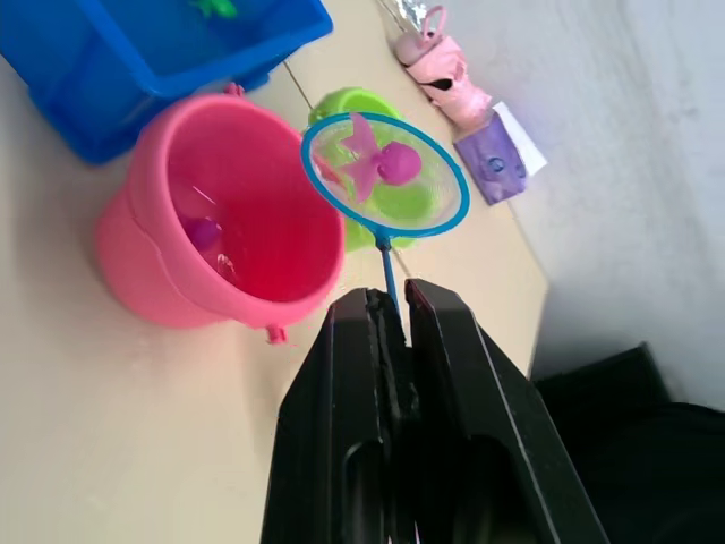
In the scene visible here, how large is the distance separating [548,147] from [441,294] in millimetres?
679

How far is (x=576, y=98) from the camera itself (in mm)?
617

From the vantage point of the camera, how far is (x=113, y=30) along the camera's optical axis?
6.81 inches

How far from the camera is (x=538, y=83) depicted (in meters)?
0.630

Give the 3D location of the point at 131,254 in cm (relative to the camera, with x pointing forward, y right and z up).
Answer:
(19.1, -10.0, 0.6)

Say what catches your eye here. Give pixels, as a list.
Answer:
- thin-handled blue-ringed net (385,176)

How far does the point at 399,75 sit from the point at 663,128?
1.275 feet

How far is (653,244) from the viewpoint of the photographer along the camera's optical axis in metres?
0.730

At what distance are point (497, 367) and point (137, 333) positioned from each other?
20.1 centimetres

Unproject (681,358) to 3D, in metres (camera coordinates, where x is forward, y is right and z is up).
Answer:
(0.855, 0.622, -0.174)

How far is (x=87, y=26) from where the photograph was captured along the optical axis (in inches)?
6.86

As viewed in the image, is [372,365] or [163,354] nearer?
[372,365]

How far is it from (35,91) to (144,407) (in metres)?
0.162

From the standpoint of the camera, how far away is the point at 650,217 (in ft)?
2.303

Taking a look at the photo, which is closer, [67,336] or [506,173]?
[67,336]

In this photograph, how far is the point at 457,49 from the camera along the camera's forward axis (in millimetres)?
559

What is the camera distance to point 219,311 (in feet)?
0.587

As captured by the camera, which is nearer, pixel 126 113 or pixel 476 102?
pixel 126 113
